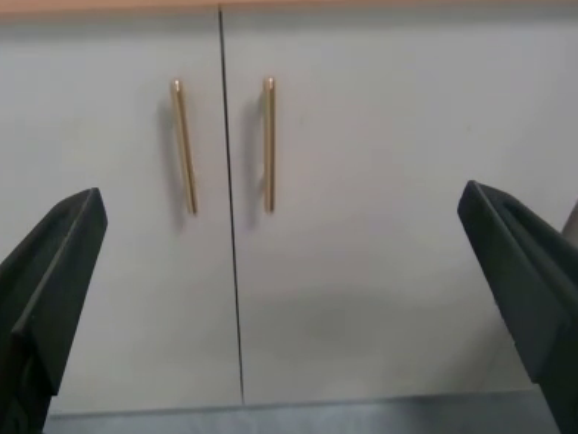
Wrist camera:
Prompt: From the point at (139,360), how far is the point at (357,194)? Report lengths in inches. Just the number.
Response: 14.6

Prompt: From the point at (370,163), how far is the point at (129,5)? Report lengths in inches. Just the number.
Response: 9.7

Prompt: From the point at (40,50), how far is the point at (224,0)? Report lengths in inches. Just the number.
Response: 5.7

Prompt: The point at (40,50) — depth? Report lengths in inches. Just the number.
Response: 13.7

